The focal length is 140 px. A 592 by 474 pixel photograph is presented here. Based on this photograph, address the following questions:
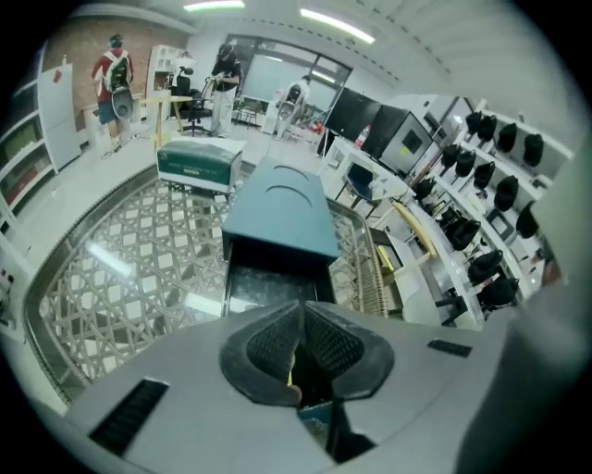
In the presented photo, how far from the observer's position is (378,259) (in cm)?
61.8

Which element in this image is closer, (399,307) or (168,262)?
(168,262)

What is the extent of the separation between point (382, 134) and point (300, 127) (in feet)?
10.664

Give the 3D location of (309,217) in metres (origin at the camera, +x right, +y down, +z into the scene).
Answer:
(0.016, -0.029, 0.209)

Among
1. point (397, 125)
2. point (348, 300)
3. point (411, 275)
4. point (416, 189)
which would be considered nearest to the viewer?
point (348, 300)

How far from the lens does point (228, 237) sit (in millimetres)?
146

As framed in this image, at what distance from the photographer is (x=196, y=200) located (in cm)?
23.6

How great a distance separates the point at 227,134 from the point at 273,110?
131.4 cm

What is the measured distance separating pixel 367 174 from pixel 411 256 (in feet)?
3.761

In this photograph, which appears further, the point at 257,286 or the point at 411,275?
the point at 411,275

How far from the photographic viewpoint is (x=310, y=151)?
3.091m

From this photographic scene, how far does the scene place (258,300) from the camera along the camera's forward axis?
171 millimetres

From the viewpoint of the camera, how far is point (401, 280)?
113.1cm

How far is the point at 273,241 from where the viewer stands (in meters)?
0.154

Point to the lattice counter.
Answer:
[140,268]

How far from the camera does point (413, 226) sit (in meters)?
0.670

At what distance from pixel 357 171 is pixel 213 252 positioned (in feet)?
5.521

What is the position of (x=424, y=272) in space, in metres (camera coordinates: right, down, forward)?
(1.490, 0.436, 1.305)
